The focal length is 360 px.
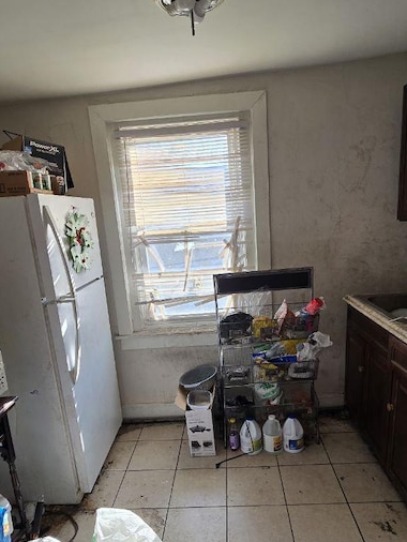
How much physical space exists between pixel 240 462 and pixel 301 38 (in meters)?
2.36

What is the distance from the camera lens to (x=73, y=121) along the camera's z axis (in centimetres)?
243

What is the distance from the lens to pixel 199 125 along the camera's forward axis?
7.96 ft

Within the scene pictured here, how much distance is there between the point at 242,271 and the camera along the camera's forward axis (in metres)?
2.41

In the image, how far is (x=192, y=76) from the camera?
2286mm

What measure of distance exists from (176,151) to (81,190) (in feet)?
2.25

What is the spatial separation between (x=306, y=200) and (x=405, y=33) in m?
0.93

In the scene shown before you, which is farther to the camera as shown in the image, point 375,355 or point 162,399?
point 162,399

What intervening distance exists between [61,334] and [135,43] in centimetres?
143

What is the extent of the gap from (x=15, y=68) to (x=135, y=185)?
0.87 m

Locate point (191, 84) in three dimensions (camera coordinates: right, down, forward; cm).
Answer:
(-8, -115, 238)

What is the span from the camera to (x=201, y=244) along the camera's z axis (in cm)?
249

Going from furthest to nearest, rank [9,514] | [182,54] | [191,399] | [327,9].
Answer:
[191,399] → [182,54] → [327,9] → [9,514]

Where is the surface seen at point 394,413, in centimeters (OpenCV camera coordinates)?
(97, 74, 173)

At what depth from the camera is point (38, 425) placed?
179 cm

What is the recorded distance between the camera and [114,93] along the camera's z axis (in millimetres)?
2412

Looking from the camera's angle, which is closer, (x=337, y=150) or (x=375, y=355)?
(x=375, y=355)

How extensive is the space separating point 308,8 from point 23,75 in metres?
1.47

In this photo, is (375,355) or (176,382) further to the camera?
(176,382)

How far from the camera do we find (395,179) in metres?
2.33

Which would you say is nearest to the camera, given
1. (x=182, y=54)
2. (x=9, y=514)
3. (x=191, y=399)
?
(x=9, y=514)

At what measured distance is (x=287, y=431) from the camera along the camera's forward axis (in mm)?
2145

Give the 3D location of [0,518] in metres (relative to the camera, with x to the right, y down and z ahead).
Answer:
(-0.82, 1.00, 1.33)
